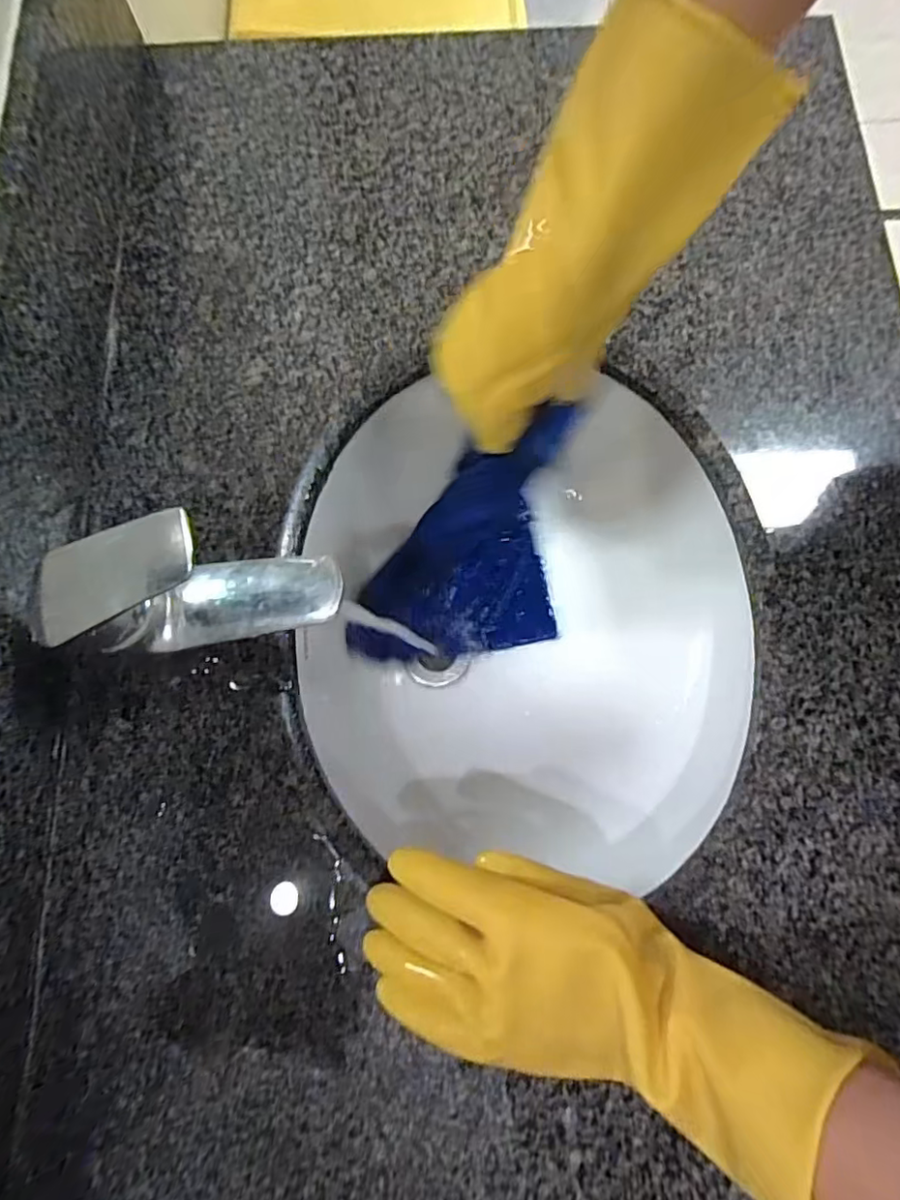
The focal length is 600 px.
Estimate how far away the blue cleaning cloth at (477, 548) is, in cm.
50.5
